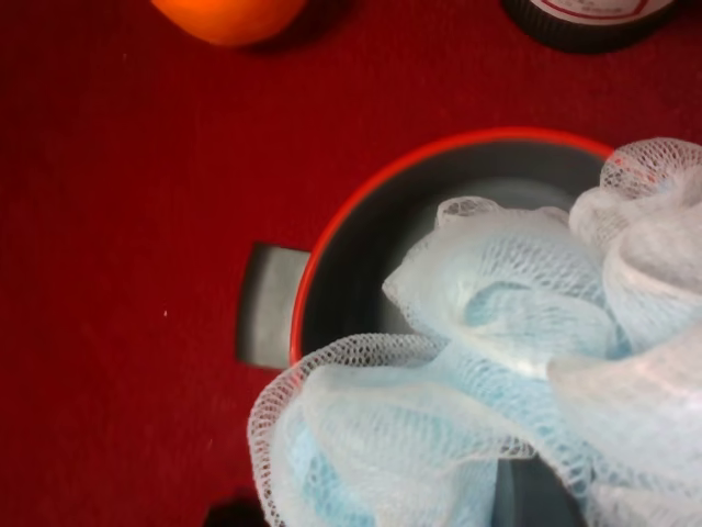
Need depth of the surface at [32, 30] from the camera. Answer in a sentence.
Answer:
The range from the camera to the surface at [32, 30] is 30.5 centimetres.
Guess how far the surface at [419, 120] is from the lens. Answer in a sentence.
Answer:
The scene depth at the surface at [419, 120] is 28.0 centimetres.
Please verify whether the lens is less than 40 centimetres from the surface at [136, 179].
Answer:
yes
